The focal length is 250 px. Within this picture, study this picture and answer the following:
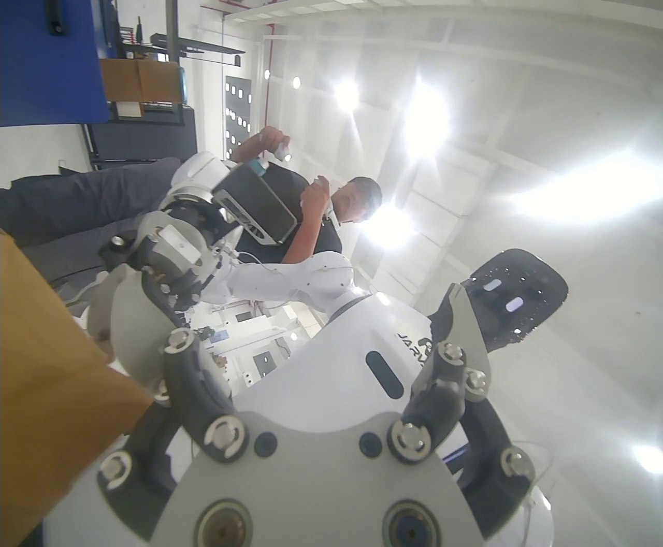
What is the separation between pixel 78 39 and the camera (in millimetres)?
333

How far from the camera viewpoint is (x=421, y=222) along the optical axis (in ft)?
13.932

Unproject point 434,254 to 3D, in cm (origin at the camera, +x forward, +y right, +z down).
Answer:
(412.9, 187.7, -32.2)

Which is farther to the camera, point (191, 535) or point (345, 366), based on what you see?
point (345, 366)

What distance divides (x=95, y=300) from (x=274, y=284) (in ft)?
1.272

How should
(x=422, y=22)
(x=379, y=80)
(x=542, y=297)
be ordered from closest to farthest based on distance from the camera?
(x=542, y=297)
(x=422, y=22)
(x=379, y=80)

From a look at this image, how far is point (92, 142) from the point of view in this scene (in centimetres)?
295.9

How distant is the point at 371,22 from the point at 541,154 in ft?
12.120

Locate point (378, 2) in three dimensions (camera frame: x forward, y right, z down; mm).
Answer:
(3752, 923, -4453)

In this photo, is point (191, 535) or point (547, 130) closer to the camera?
point (191, 535)

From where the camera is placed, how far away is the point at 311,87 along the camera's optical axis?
17.775ft

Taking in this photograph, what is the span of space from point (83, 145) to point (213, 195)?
4.289 m

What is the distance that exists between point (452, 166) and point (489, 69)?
1340 millimetres

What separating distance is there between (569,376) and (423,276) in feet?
7.691

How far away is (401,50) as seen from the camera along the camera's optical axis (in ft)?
12.603

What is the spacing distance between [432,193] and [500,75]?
68.71 inches

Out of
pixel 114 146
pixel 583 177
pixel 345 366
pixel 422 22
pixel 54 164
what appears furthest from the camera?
pixel 422 22

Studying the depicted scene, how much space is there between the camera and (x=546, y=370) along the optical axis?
3.191 m

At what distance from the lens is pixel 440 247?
402.8cm

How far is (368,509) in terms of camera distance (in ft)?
0.163

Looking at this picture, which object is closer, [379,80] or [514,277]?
[514,277]

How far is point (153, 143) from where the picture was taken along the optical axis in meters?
3.132

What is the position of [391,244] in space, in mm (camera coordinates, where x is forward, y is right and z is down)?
(4716, 1316, -553)
